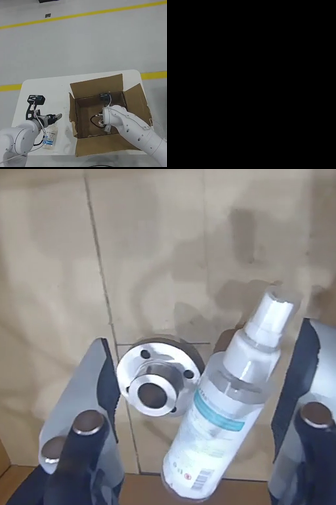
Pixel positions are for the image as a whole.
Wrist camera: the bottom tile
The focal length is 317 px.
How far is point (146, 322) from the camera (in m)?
0.208
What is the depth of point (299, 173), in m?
0.161
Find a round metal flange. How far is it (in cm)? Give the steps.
Pixel: (157, 382)
Endpoints: (139, 412), (173, 340)
Size in pixels = √((173 − 139)² + (412 − 340)²) = 80 px
Physical size ≈ 5.2 cm
Distance from the camera = focal length × physical size ÷ size in pixels = 317 × 5.2 ÷ 80 = 20.6 cm
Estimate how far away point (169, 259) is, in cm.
18.9
